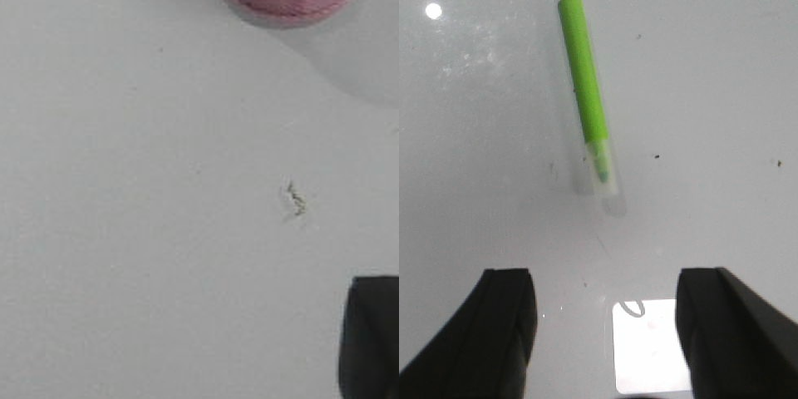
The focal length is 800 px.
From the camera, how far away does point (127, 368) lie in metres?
0.333

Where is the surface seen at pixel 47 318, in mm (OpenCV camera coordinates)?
(-64, 50, 340)

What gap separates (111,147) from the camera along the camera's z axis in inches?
14.90

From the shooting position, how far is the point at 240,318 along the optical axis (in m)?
0.345

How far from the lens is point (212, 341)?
1.116 feet

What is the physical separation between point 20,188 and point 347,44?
0.599 feet

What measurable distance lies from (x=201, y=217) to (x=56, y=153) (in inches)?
2.97

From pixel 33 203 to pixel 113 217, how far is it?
37 millimetres

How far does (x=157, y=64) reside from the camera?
0.402 metres

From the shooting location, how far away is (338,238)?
36.5cm

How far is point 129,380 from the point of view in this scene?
1.085ft

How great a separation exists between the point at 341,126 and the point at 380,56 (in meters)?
0.049

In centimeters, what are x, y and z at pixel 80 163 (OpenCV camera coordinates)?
(-5.6, -1.7, 37.4)

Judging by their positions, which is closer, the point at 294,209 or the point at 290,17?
the point at 294,209

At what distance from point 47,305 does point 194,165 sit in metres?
0.094

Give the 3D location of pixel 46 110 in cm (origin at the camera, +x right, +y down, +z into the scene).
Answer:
(-7.5, -4.4, 38.6)

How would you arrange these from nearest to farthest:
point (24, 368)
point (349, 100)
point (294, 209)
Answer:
1. point (24, 368)
2. point (294, 209)
3. point (349, 100)

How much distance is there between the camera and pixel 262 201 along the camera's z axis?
37.1cm

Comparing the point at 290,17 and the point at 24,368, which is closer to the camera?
the point at 24,368

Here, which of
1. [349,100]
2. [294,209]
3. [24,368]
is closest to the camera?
[24,368]

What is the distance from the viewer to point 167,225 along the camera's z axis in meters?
0.362

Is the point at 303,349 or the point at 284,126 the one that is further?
the point at 284,126

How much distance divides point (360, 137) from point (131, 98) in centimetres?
11.3
